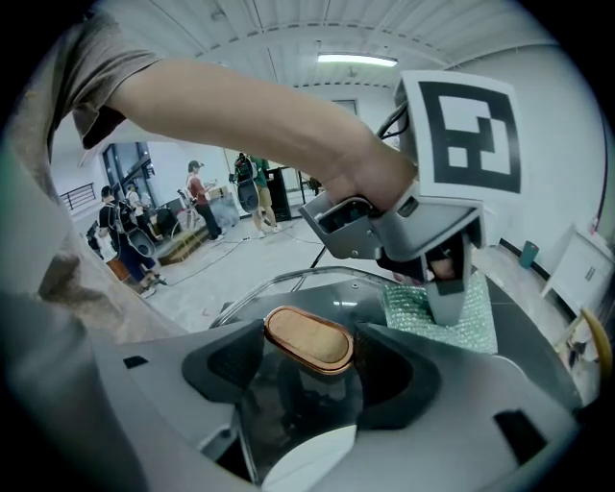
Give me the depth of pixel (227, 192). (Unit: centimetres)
I'd say 310 centimetres.
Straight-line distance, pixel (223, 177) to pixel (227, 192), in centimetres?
approx 63 centimetres
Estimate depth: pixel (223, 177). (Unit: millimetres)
It's roughly 3274 millimetres from the lens.
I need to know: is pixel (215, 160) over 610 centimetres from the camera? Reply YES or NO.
NO
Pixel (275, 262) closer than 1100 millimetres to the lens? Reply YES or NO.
NO
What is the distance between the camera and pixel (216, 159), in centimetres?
The camera is 303 centimetres from pixel (216, 159).
